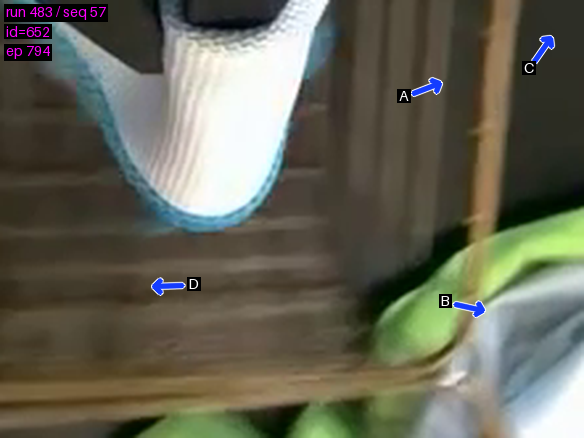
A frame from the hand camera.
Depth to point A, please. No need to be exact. About 38 centimetres.
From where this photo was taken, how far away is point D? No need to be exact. About 40 centimetres.
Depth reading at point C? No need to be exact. About 37 centimetres.
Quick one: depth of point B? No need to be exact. About 39 centimetres.
